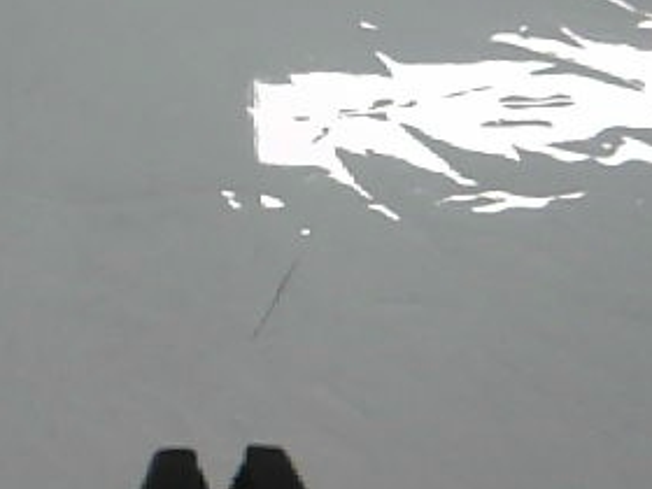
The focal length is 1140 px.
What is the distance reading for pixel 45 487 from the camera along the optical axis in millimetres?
195

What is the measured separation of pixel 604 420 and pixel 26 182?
114 mm

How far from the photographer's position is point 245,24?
235 millimetres

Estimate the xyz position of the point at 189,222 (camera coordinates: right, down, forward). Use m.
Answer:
(-0.026, -0.004, 0.217)

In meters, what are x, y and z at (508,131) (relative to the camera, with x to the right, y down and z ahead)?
(0.036, -0.023, 0.233)

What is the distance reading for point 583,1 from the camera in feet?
0.809

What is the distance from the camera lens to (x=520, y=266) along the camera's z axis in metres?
0.220

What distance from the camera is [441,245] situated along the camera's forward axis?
0.220 meters

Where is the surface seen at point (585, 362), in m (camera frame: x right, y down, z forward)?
(0.046, 0.021, 0.213)

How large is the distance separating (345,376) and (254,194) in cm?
3.9

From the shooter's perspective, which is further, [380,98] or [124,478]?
[380,98]

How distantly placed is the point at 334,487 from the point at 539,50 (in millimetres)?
101

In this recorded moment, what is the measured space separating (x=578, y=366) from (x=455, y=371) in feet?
0.073

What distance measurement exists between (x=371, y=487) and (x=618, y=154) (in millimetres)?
84

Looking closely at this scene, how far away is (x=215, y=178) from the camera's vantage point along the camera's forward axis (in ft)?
0.725

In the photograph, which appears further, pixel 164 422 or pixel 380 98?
pixel 380 98

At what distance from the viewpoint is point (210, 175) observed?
22.1cm

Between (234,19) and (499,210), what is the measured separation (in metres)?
0.067

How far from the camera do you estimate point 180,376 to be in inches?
8.05

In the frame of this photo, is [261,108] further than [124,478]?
Yes

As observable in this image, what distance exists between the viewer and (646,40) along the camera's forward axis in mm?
245
